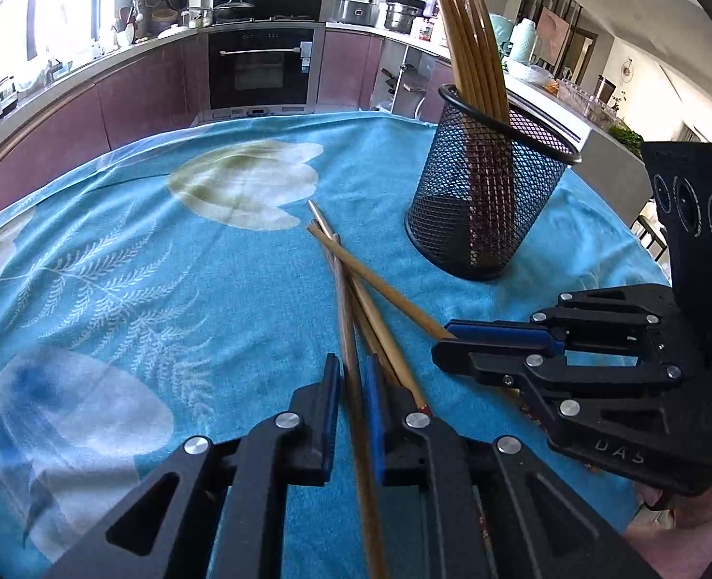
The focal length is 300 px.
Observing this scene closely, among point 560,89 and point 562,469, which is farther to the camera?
point 560,89

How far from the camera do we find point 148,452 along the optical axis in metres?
0.088

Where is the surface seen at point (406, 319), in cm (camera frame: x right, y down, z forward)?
(2.6, 1.6, 15.3)

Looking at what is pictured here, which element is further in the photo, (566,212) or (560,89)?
(560,89)

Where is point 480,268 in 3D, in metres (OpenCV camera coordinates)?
(0.077, -0.013, 0.174)

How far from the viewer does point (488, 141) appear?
0.118m

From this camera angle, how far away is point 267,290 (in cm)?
15.0

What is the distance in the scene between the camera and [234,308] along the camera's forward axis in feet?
0.460

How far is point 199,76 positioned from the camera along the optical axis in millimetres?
1511

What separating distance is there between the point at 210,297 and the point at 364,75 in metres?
2.363

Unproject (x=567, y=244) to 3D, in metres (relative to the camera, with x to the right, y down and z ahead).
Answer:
(0.205, -0.043, 0.232)

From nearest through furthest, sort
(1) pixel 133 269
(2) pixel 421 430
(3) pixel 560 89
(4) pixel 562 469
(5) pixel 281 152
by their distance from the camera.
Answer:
(2) pixel 421 430 < (4) pixel 562 469 < (1) pixel 133 269 < (5) pixel 281 152 < (3) pixel 560 89

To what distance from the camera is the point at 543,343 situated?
0.108 meters

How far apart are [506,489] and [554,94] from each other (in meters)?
1.199

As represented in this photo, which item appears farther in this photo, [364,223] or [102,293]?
[364,223]

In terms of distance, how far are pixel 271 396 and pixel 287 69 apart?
2.327 metres

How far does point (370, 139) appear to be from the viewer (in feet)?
0.887

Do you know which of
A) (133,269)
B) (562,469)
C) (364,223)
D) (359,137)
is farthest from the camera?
(359,137)

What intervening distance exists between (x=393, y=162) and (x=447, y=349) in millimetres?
187

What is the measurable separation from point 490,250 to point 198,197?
7.81 inches

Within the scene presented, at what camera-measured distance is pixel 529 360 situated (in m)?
0.100

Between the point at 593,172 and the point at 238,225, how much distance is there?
2.620ft

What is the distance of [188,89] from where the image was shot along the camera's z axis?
57.32 inches
